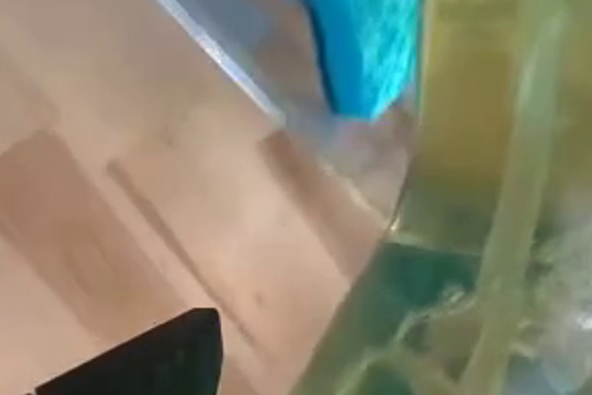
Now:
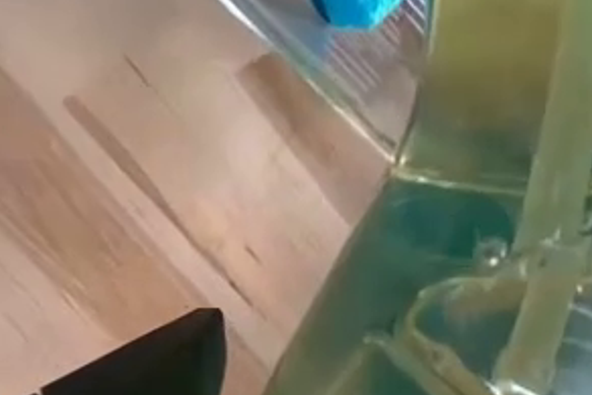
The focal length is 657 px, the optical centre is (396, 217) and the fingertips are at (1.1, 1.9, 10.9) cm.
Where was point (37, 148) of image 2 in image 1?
[79, 207]
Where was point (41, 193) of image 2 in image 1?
[79, 244]
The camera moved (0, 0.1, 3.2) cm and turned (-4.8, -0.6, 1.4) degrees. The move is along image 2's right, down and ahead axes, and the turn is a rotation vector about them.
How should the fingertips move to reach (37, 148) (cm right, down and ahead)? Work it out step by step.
In image 1: (79, 207)
Lens distortion: small
Without the rotation = (79, 207) rotated by (4.8, 0.6, -1.4) degrees = (85, 160)
Parallax in x = 85 − 37 = 48 px
Pixels from centre = 85 − 396 = -311 px
Depth = (focal length × move right − pixels from centre × move ahead) ÷ parallax = (657 × 0 − (-311) × 3.2) ÷ 48 = (0 − (-995.2)) ÷ 48 = 995.2 ÷ 48 = 20.7 cm
Right of the camera = (x − centre x) × depth ÷ focal length = (37 − 396) × 20.7 ÷ 657 = -11.3 cm
Down from the camera = (y − centre y) × depth ÷ focal length = (148 − 217) × 20.7 ÷ 657 = -2.2 cm
From the fingertips = (right, down, depth) − fingertips = (-11.3, -2.2, 20.7) − (1.1, 1.9, 10.9) = (-12.4, -4.1, 9.8) cm
Would the fingertips close on that exact spot? no
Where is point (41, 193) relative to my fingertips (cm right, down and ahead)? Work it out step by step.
In image 1: (79, 244)
Lens distortion: small
Without the rotation = (79, 244) rotated by (4.8, 0.6, -1.4) degrees = (88, 197)
Parallax in x = 88 − 41 = 47 px
Pixels from centre = 88 − 396 = -308 px
Depth = (focal length × move right − pixels from centre × move ahead) ÷ parallax = (657 × 0 − (-308) × 3.2) ÷ 47 = (0 − (-985.6)) ÷ 47 = 985.6 ÷ 47 = 21.0 cm
Right of the camera ≈ -11.5 cm
Down from the camera ≈ -0.8 cm
From the fingertips = (right, down, depth) − fingertips = (-11.5, -0.8, 21.0) − (1.1, 1.9, 10.9) = (-12.6, -2.7, 10.1) cm
Would the fingertips close on that exact spot? no
